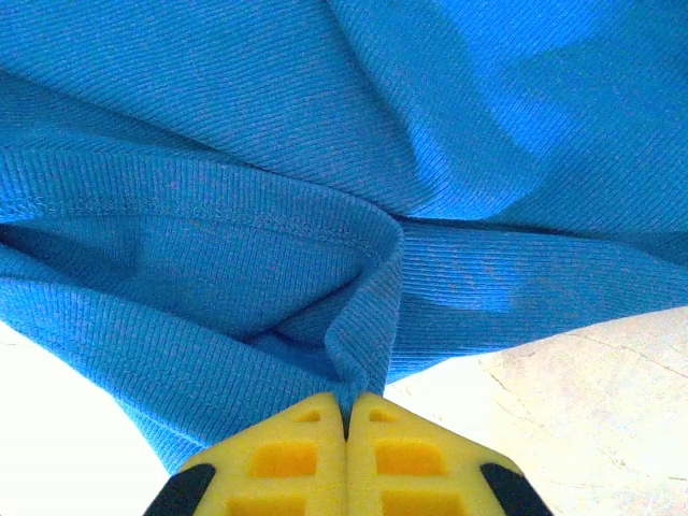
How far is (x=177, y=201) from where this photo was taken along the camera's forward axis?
5.07 inches

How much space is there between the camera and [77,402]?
0.526 ft

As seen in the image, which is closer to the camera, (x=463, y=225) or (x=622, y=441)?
(x=463, y=225)

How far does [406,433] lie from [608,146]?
0.347 feet

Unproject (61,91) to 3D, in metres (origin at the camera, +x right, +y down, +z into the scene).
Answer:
(-0.085, -0.051, 0.128)

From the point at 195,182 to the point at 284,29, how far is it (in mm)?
53

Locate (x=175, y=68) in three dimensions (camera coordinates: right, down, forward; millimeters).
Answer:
(-49, -57, 125)

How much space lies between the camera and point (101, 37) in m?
0.125

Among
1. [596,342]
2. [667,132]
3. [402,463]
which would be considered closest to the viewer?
[402,463]

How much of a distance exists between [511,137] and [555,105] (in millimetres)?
15

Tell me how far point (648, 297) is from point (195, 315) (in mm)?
144

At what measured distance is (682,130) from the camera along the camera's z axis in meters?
0.123

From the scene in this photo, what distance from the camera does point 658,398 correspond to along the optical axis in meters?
0.151

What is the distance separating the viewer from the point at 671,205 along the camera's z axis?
0.122 meters

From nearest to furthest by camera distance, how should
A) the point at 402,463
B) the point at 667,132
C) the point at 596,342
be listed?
1. the point at 402,463
2. the point at 667,132
3. the point at 596,342

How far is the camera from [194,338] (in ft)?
0.379

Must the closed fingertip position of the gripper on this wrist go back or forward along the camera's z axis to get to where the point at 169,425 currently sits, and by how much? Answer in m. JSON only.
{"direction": "forward", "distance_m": 0.020}

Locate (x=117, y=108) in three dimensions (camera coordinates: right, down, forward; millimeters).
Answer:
(-67, -46, 127)

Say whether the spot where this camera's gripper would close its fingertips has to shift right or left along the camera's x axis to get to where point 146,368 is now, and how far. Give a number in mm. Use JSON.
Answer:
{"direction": "left", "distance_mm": 54}

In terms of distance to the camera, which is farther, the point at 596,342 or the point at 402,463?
the point at 596,342

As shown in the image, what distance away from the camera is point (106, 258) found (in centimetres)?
13.3

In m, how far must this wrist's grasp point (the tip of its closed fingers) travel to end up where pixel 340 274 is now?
0.050

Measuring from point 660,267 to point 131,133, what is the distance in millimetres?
170

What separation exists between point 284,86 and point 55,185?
73 mm

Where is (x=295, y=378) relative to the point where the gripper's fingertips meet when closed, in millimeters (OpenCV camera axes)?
(-13, -4, 19)

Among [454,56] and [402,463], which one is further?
[454,56]

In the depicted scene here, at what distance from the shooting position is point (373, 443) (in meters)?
0.069
